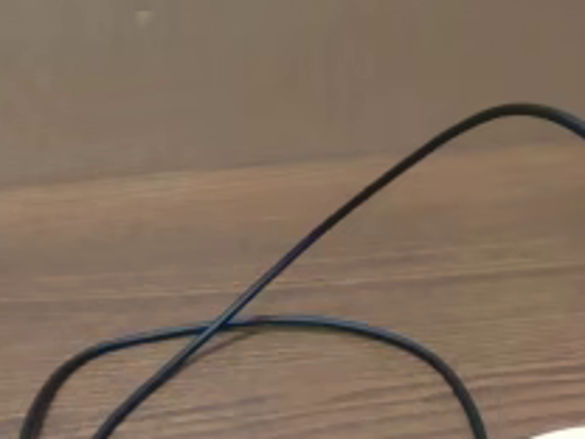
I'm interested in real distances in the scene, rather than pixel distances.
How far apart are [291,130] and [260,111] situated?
2.7cm

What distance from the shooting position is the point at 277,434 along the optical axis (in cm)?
39.1

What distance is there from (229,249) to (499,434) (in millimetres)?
202

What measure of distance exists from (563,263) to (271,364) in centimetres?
18.1

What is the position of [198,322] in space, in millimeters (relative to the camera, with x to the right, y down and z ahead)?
(-49, 52, 464)

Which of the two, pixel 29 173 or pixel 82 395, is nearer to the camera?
pixel 82 395

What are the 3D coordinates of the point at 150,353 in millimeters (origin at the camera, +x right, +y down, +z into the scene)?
(-70, 65, 442)

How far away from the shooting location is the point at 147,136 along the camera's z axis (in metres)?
0.627

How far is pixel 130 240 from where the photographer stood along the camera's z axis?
54.5 cm

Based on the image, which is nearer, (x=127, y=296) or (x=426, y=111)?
(x=127, y=296)

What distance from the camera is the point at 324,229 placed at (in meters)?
0.514

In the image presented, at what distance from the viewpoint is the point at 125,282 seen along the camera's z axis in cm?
50.1

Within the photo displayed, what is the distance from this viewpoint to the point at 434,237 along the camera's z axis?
543 millimetres

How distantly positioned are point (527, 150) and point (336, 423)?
321 mm

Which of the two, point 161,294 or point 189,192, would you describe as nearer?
point 161,294

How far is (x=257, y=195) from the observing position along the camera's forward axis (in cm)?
59.8

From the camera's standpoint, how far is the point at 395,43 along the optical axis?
628 millimetres
